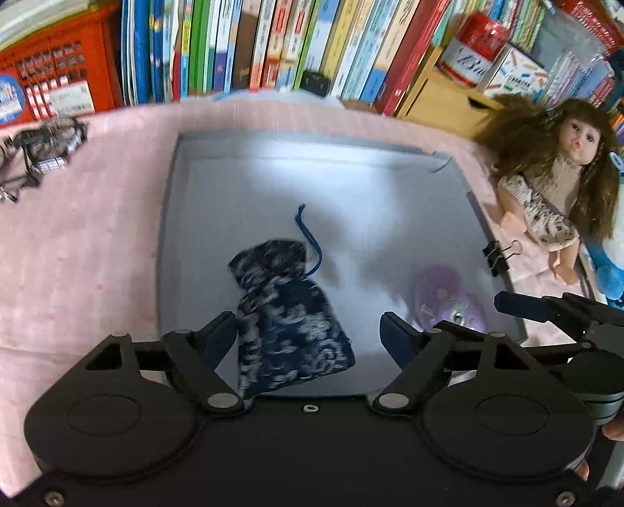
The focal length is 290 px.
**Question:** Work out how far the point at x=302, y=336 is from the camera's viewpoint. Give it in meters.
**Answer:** 0.170 m, roughly.

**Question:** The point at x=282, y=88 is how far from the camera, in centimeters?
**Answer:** That's 35.1 cm.

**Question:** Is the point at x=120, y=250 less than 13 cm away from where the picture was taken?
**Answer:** No.

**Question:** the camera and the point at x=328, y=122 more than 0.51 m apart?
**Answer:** No.

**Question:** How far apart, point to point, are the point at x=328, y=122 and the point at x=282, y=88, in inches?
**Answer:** Somewhere around 3.4 in.

